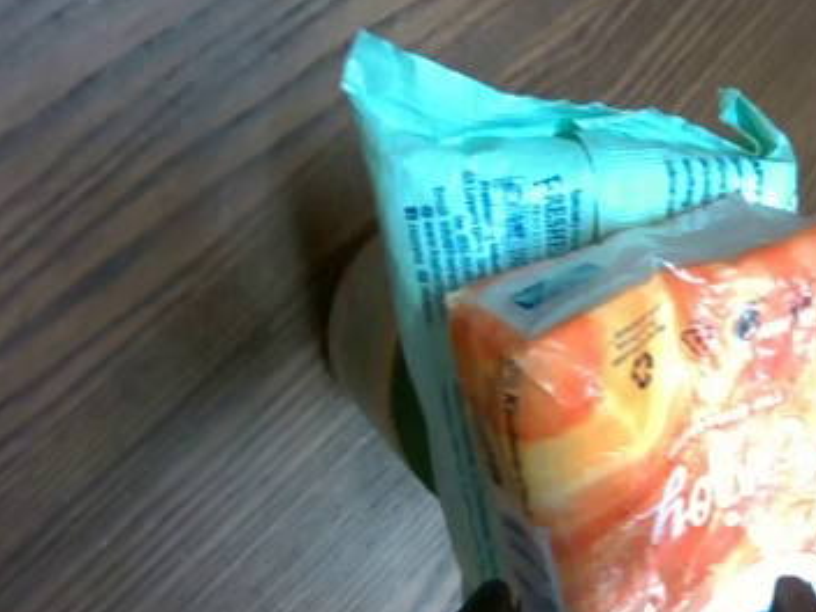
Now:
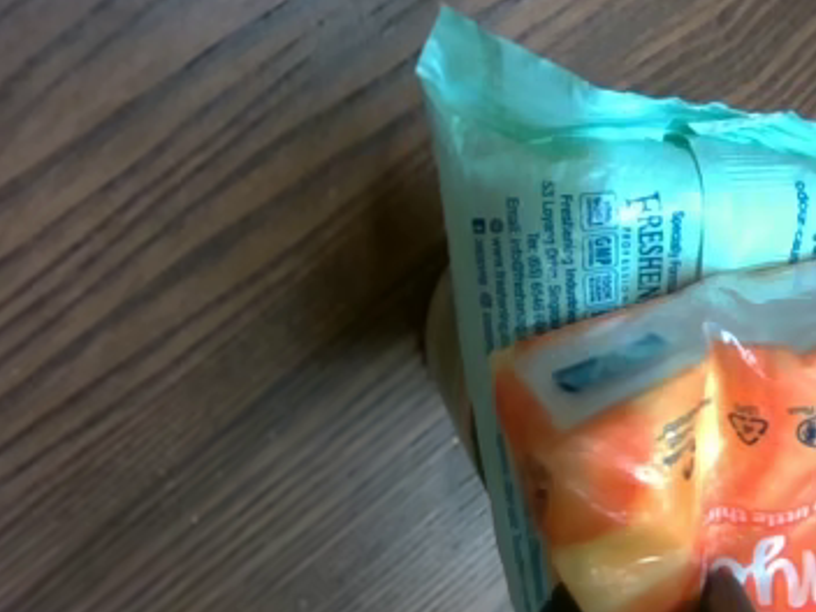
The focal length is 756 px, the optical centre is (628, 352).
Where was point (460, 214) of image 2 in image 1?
[393, 204]
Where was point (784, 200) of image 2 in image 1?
[658, 175]
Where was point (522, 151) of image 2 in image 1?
[442, 148]
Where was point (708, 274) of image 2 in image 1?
[606, 235]
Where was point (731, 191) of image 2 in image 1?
[616, 170]
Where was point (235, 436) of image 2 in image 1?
[142, 456]
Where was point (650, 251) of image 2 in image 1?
[555, 224]
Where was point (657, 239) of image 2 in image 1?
[560, 214]
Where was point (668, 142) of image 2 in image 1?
[558, 137]
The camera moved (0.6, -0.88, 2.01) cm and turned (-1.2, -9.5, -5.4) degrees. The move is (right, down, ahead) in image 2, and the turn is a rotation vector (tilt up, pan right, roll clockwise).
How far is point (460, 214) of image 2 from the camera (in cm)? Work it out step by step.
Match in image 1: (393, 204)
Lens distortion: small
Corrected for the turn = (393, 204) rotated by (1.2, 9.5, 5.4) degrees = (539, 178)
Disparity in x = 539 - 460 = 79 px
Pixels from centre = 539 - 628 = -89 px
Depth = (focal length × move right - pixels from centre × move ahead) / disparity = (756 × 0.6 - (-89) × 2.01) / 79 = (453.6 - (-178.89)) / 79 = 632.49 / 79 = 8.0 cm
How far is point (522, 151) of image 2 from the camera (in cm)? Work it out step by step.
Match in image 1: (442, 148)
Lens distortion: small
Corrected for the turn = (442, 148) rotated by (1.2, 9.5, 5.4) degrees = (590, 126)
Disparity in x = 590 - 522 = 68 px
Pixels from centre = 590 - 628 = -38 px
Depth = (focal length × move right - pixels from centre × move ahead) / disparity = (756 × 0.6 - (-38) × 2.01) / 68 = (453.6 - (-76.38)) / 68 = 529.98 / 68 = 7.8 cm
